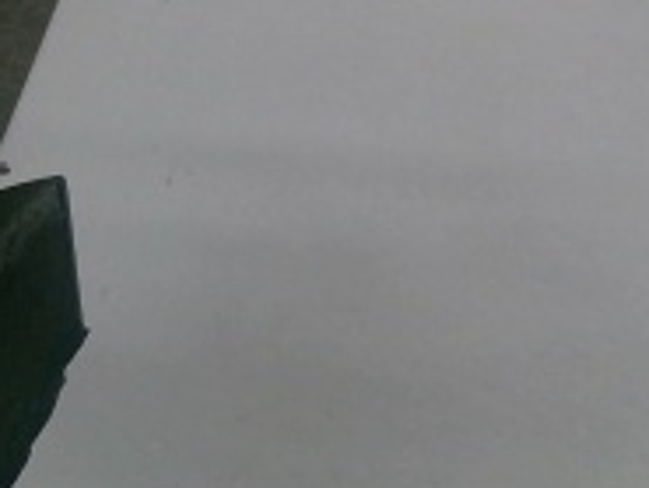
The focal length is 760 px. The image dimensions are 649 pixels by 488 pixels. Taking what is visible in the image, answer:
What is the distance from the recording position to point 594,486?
0.147 m

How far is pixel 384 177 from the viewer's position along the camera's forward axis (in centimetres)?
18.7

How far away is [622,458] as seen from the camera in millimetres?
151

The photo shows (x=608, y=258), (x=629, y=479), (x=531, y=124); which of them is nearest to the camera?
(x=629, y=479)

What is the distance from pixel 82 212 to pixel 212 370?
0.051 m

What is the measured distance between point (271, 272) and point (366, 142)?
4.5 cm

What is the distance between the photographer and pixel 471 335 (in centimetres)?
16.4

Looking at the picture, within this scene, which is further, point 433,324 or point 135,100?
point 135,100

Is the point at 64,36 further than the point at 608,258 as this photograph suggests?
Yes

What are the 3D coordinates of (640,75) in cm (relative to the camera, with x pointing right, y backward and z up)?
(9.0, -21.3, 4.8)

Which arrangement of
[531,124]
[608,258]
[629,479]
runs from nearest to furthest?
[629,479], [608,258], [531,124]

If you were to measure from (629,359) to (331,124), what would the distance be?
0.296 feet

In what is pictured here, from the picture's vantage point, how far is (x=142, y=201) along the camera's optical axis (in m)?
0.179

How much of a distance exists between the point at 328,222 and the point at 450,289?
32mm

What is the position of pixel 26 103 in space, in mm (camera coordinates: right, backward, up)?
(-76, -194, 36)

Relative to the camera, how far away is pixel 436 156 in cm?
19.2

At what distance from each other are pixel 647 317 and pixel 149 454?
109mm

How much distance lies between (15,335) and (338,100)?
0.445 feet

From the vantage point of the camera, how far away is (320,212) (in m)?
0.180

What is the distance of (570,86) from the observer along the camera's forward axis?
0.209m

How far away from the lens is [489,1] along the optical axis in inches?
8.95

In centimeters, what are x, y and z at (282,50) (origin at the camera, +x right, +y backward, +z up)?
(-1.2, -21.0, 5.4)
